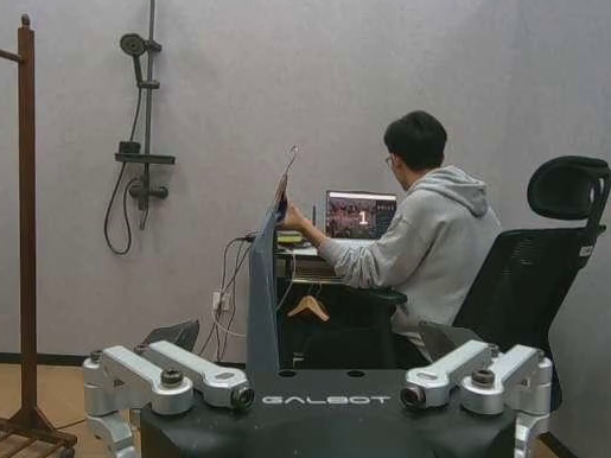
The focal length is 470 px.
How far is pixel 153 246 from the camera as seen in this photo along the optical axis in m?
2.386

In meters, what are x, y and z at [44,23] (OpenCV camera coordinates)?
(-1.302, -1.029, 2.242)

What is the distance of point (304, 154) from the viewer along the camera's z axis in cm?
231.7

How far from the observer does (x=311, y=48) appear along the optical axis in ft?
7.633

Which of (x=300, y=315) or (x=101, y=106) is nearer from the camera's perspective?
(x=300, y=315)

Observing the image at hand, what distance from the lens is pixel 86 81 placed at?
89.87 inches

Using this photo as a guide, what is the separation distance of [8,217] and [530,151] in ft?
8.519

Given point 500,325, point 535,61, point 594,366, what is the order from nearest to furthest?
point 500,325, point 594,366, point 535,61

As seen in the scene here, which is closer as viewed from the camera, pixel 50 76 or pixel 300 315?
pixel 300 315

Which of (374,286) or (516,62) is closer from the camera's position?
(374,286)

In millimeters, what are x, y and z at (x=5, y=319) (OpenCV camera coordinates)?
(-1579, 479, 2381)

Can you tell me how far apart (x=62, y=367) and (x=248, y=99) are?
5.582 feet

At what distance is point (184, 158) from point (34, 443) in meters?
1.391

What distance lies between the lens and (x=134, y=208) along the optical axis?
235.8 cm

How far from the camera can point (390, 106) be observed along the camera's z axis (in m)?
2.377

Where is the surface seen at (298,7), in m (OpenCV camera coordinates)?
(-0.036, -1.108, 2.303)

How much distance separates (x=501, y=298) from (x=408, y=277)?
0.272 m

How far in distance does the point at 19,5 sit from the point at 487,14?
2341 mm

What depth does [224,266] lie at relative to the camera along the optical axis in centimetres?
241.6

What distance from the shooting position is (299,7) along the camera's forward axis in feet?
7.556

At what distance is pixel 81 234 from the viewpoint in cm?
235.8

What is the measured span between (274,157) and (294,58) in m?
0.504

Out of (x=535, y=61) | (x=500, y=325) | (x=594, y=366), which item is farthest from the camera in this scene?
(x=535, y=61)
